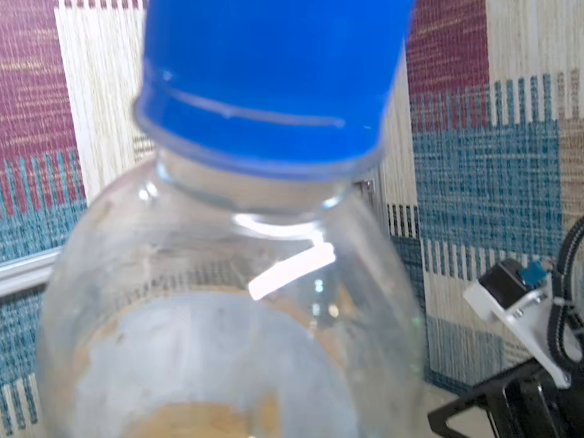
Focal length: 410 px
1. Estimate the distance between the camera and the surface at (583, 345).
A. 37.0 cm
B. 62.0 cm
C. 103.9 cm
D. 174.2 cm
A
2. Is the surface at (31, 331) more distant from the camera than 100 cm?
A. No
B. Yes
A
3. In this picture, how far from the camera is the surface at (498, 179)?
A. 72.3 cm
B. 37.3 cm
A
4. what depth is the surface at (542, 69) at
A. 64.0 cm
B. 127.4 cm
A
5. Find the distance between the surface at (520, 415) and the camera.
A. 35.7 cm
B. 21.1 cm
A
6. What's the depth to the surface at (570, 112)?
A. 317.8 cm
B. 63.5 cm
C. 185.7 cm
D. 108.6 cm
B
